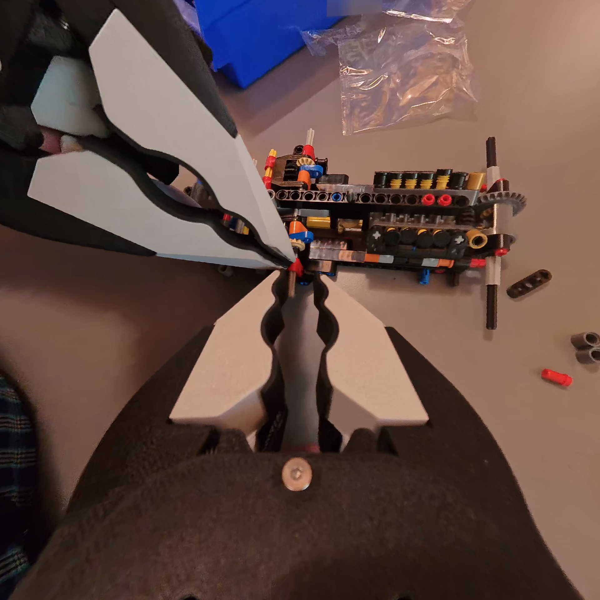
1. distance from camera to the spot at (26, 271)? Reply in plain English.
I'd say 0.212 metres.
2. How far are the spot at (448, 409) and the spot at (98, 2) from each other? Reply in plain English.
0.142 metres
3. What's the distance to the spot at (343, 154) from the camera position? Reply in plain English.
Approximately 0.194 metres.
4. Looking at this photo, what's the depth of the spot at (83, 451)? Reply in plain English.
About 0.157 metres from the camera.
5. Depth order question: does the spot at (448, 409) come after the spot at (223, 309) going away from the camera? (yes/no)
No
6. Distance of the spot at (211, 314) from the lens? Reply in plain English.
I'd say 0.172 metres.
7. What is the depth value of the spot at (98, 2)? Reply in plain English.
Approximately 0.067 metres.
